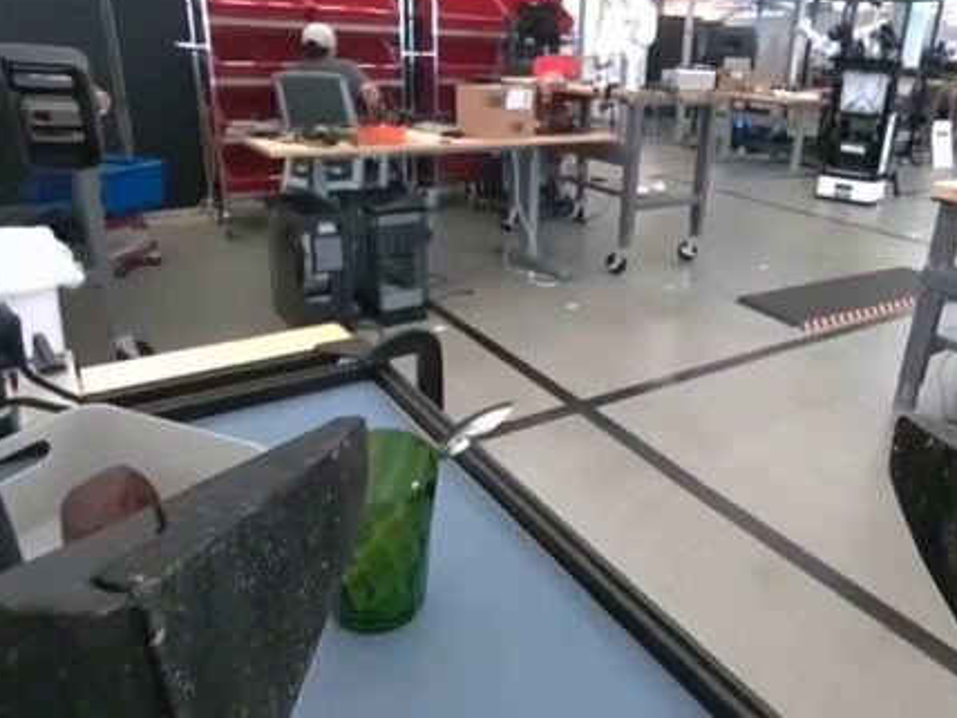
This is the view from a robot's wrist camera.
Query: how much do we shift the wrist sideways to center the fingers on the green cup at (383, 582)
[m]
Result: left: 0.122
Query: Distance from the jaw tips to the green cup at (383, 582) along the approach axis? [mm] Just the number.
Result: 268
